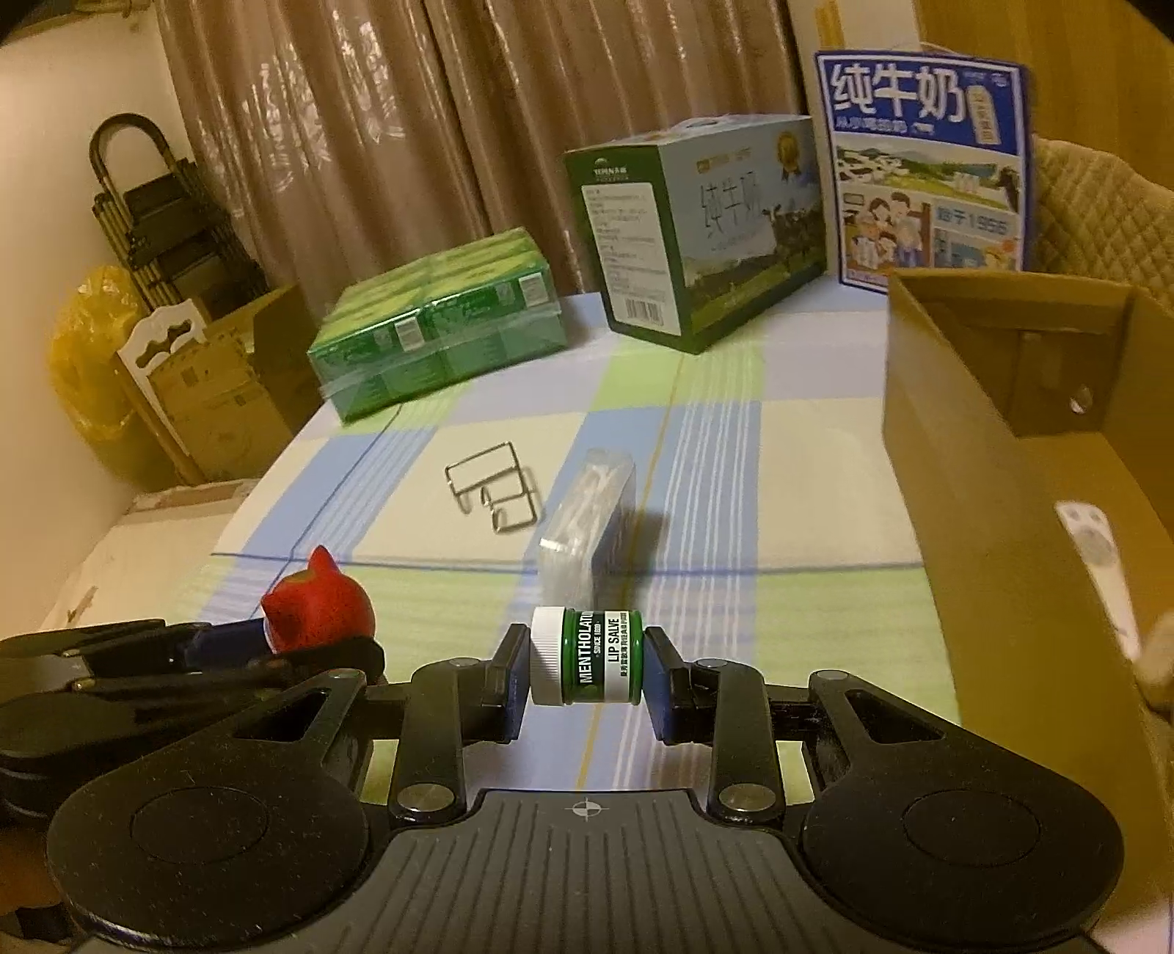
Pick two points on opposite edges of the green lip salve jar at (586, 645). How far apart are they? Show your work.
Actual size ≈ 2.3 cm
Edge pixels: (586, 611), (586, 701)
Size in pixels = 701 − 611 = 90 px
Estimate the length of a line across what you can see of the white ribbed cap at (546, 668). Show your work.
Actual size ≈ 2.5 cm
Edge pixels: (545, 705), (548, 607)
Size in pixels = √((548 − 545)² + (705 − 607)²) = 98 px
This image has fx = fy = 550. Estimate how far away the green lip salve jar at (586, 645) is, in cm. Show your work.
Distance = focal length × actual size / size in pixels = 550 × 2.3 / 90 = 14.1 cm
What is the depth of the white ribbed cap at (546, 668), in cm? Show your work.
Distance = focal length × actual size / size in pixels = 550 × 2.5 / 98 = 14.0 cm
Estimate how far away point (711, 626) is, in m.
0.283
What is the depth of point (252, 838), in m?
0.043
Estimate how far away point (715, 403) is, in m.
0.433
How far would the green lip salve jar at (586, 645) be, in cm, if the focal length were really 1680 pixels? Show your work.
Distance = focal length × actual size / size in pixels = 1680 × 2.3 / 90 = 42.9 cm
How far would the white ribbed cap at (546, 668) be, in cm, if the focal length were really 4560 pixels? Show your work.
Distance = focal length × actual size / size in pixels = 4560 × 2.5 / 98 = 116.3 cm
